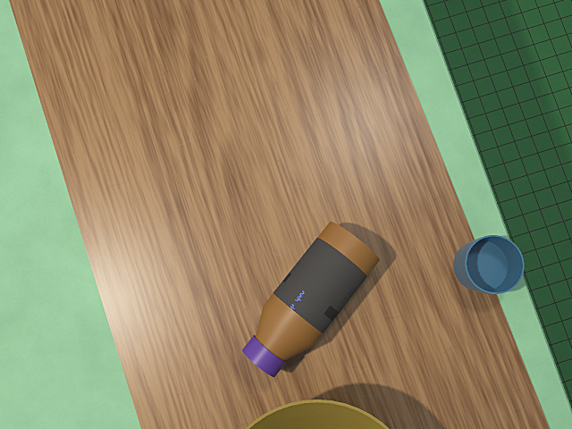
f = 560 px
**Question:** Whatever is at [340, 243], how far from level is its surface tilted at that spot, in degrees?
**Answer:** 20

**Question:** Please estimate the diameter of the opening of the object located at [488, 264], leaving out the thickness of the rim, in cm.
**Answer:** 3.9

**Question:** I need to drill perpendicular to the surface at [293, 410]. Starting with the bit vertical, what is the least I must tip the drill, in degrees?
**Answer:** 62

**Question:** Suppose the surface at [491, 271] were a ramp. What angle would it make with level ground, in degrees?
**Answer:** 0

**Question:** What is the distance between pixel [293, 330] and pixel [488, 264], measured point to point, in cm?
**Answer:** 15.9

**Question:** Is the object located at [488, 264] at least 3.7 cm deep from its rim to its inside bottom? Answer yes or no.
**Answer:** no

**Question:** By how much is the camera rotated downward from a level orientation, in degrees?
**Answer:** 83

